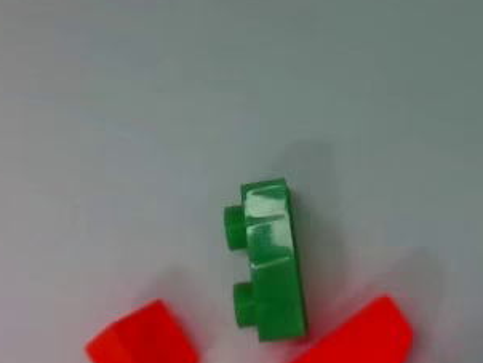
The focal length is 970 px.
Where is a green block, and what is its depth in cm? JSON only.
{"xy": [259, 226], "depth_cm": 19.8}
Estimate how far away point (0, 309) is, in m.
0.20
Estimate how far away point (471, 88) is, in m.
0.22
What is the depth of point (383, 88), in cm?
21.8
